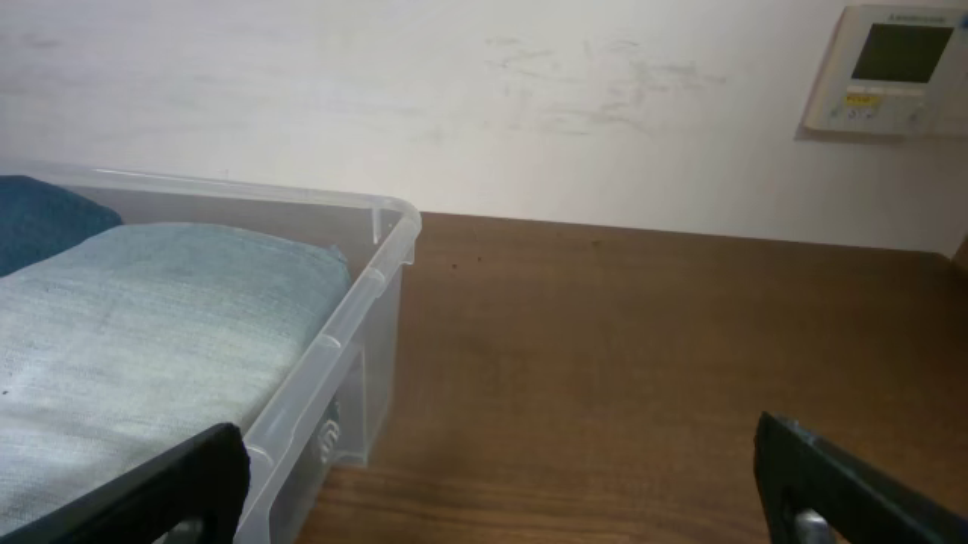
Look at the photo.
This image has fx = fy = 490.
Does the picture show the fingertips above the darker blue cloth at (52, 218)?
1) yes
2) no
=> 2
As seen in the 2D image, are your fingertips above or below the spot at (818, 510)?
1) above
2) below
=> 1
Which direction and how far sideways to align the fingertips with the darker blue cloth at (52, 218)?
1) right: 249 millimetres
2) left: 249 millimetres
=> 2
